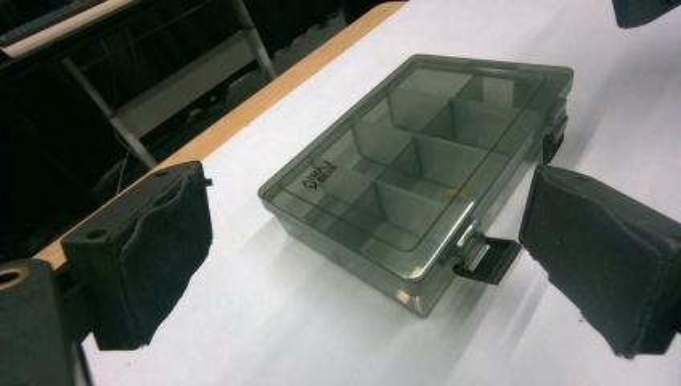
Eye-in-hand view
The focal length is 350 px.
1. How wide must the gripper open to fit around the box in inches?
approximately 8.1 inches
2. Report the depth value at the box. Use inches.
approximately 10.1 inches
